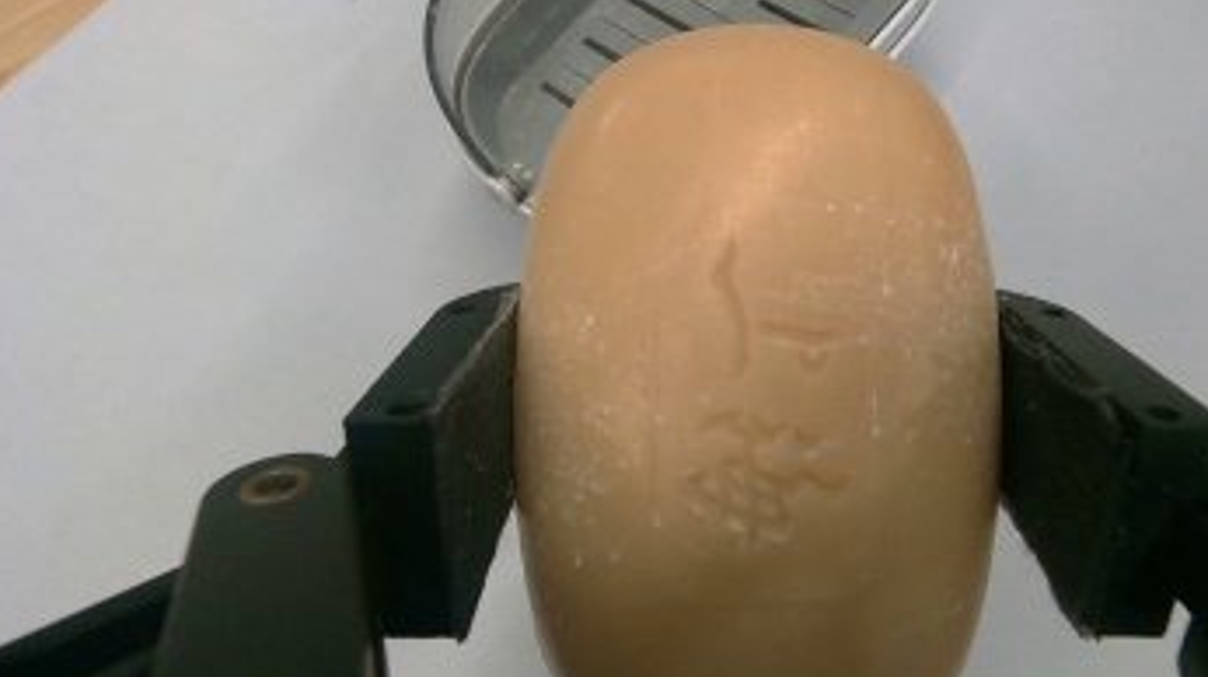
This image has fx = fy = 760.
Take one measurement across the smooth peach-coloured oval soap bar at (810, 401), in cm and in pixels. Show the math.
Actual size ≈ 5.6 cm
Edges: (518, 401), (996, 401)
Size in the image = 996 − 518 = 478 px
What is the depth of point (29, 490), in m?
0.200
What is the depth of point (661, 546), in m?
0.078
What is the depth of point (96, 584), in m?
0.196
